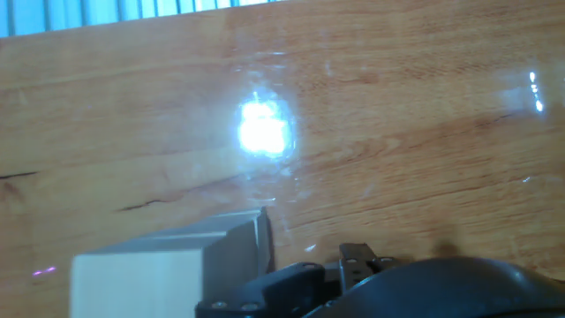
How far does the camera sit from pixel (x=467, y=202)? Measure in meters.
About 0.47 m
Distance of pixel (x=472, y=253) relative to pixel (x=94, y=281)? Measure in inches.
About 16 in
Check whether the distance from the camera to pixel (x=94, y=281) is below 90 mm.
No
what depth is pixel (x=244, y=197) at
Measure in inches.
About 18 in
